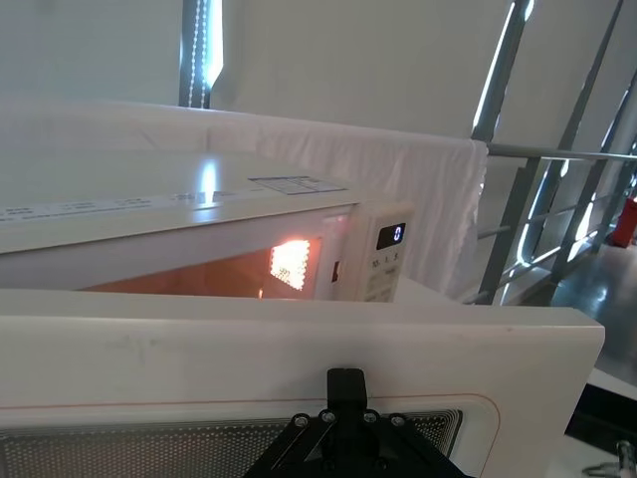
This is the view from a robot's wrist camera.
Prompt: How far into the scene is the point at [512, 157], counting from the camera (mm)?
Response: 1558

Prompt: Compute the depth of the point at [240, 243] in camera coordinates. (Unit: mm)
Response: 293

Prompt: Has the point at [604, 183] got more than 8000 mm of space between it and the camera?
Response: No.

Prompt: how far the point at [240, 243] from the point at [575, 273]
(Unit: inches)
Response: 152.4

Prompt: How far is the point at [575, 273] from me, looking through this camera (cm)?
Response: 341.3

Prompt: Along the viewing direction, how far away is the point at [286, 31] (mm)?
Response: 920

